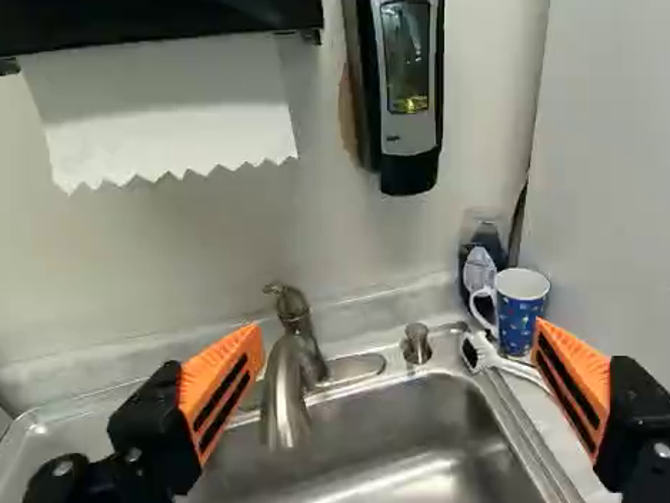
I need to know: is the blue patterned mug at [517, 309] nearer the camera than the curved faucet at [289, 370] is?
no
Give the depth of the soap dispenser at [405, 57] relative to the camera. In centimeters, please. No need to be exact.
I'd estimate 39cm.
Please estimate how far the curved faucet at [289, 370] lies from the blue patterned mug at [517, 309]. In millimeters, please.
Roughly 363mm.
